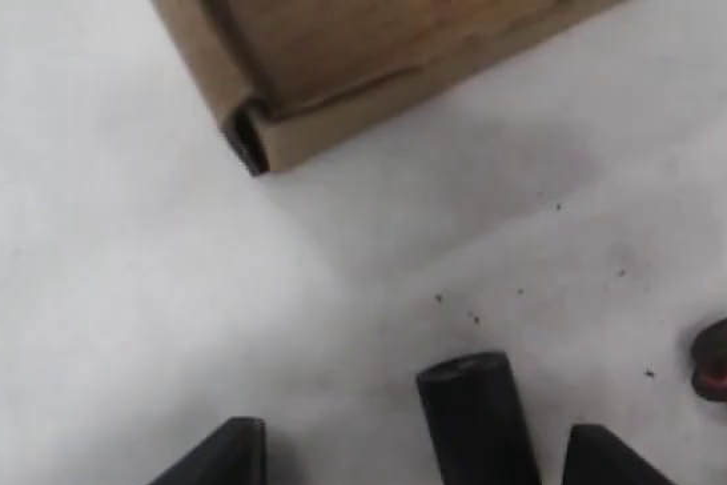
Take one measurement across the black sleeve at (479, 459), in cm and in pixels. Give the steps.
True span ≈ 1.8 cm
Opposite edges: (440, 470), (531, 445)
Span in pixels = √((531 - 440)² + (470 - 445)²) = 94 px
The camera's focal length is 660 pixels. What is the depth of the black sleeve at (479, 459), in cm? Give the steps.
Depth = focal length · true span / span in pixels = 660 · 1.8 / 94 = 12.6 cm
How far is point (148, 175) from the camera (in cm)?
13.0
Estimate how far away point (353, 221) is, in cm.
13.6
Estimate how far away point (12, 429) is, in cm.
12.7
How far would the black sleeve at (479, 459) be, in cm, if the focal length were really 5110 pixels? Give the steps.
Depth = focal length · true span / span in pixels = 5110 · 1.8 / 94 = 97.9 cm
